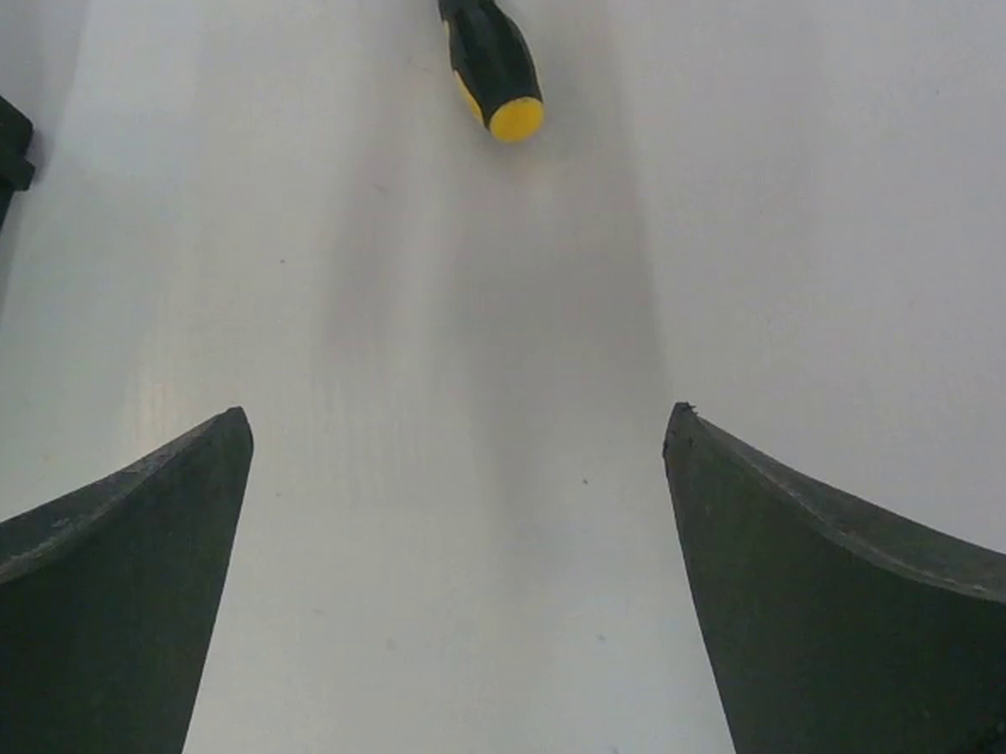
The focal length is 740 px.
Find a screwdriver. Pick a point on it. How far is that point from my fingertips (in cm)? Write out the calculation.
Where the fingertips would meet: pixel (457, 430), depth ~ 14.9 cm
Screwdriver: pixel (491, 61), depth ~ 21.5 cm
Ahead = object depth - fingertip depth = 21.5 - 14.9 = 6.6 cm
Right of the fingertips ~ 0.9 cm
Down from the fingertips ~ -10.1 cm
Distance = sqrt(ahead**2 + right**2 + down**2) = sqrt(6.6**2 + 0.9**2 + (-10.1)**2) = 12.1 cm
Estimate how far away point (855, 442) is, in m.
0.192
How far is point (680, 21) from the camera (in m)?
0.235
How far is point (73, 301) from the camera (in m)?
0.241
